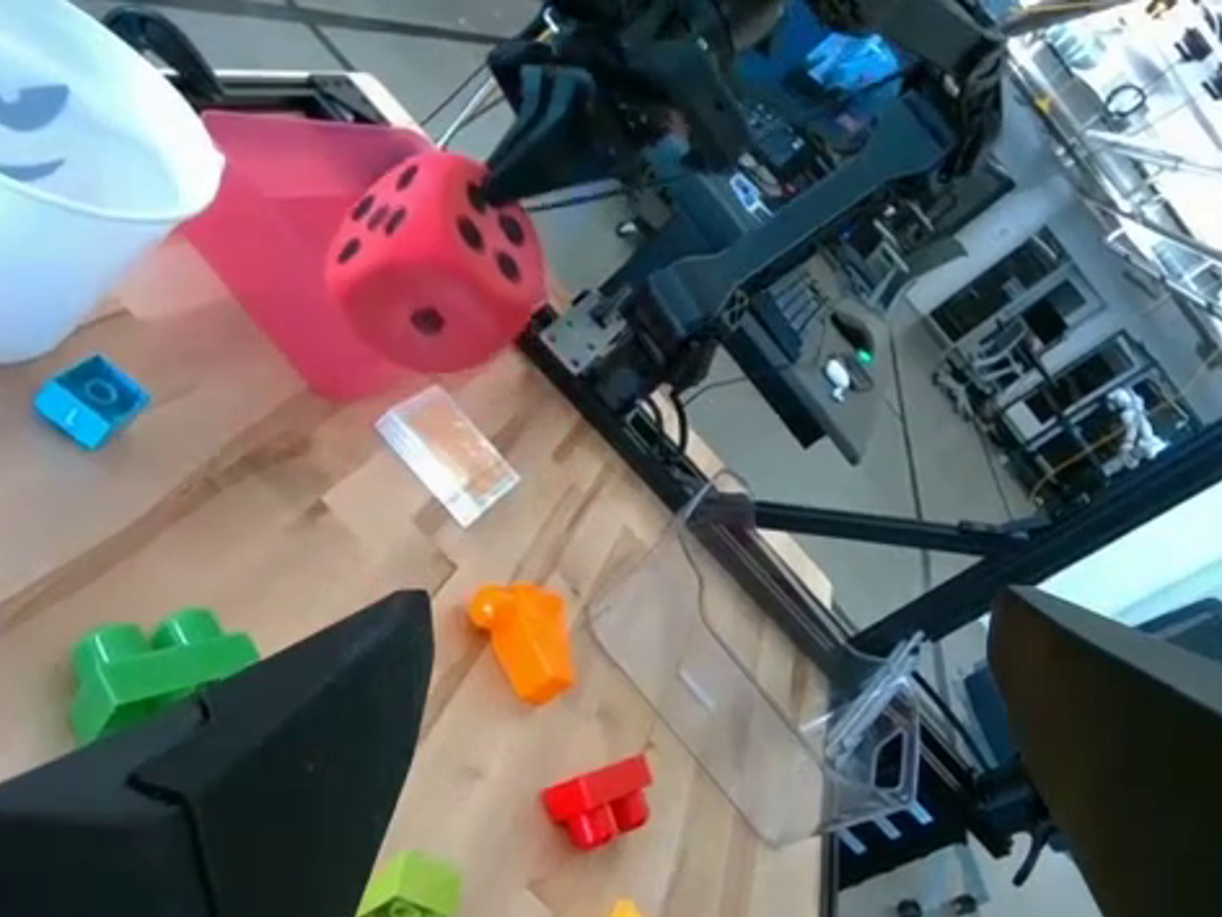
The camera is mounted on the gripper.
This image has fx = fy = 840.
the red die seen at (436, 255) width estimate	106 millimeters
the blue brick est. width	36 millimeters
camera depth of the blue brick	382 millimeters
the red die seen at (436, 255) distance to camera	381 millimeters
